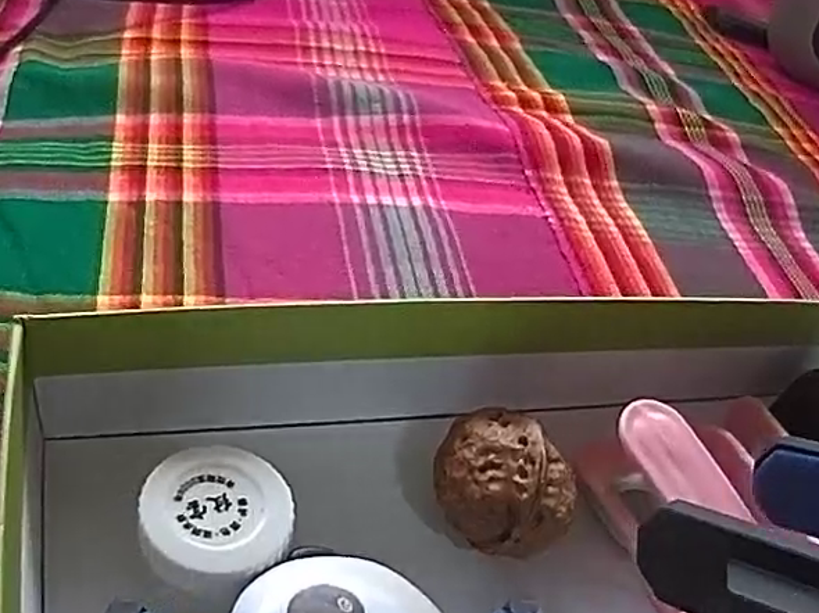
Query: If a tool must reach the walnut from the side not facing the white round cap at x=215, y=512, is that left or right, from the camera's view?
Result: right
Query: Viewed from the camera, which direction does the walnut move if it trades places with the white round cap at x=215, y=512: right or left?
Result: left
